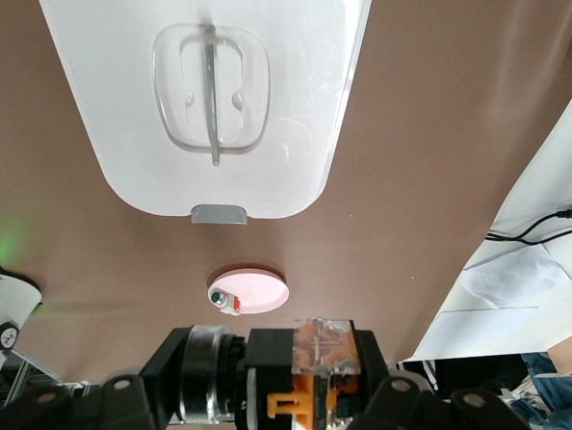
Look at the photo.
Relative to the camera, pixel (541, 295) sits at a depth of 100.8 cm.
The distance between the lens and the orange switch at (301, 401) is 12.2 cm.
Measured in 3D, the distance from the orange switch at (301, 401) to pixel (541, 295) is 114.3 cm.
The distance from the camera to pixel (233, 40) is 29.1 cm.
